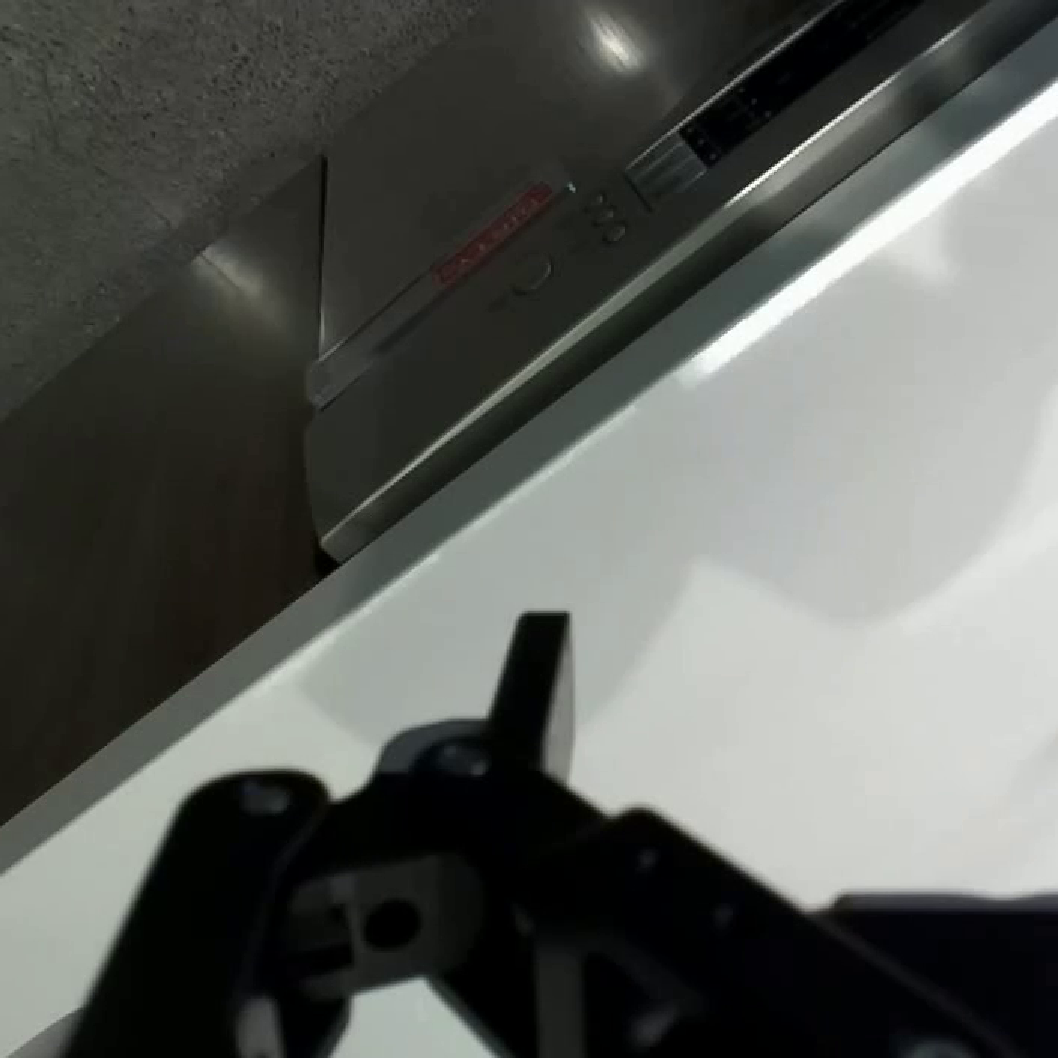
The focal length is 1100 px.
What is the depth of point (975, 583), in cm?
54.3
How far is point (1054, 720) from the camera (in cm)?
61.9
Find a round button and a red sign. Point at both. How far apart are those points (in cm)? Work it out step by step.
Round button: at (532, 276), depth ≈ 50.2 cm
Red sign: at (532, 200), depth ≈ 57.0 cm
Difference across the image ≈ 5.6 cm
Depth difference = 57.0 - 50.2 = 6.8 cm
Straight-line distance = √(difference across the image² + depth difference²) = √(5.6² + 6.8²) = 8.8 cm
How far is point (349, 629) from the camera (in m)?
0.463
